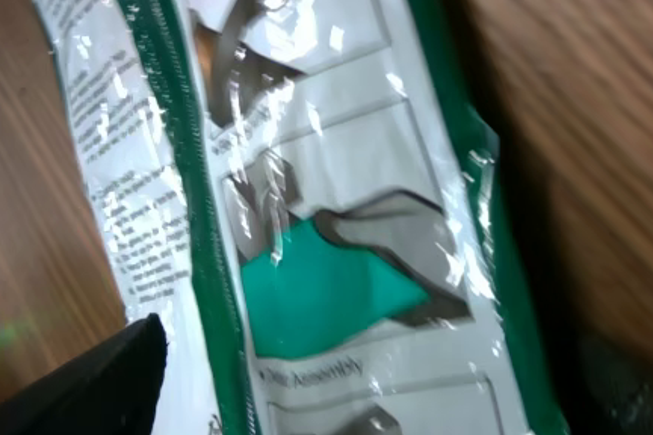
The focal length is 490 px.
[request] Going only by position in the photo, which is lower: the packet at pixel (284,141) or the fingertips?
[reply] the fingertips
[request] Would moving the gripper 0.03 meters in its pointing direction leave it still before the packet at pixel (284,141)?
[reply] no
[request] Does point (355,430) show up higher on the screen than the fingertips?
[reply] no
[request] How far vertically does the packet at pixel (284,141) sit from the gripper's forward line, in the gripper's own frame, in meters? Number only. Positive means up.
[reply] 0.04
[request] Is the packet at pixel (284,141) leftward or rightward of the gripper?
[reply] left
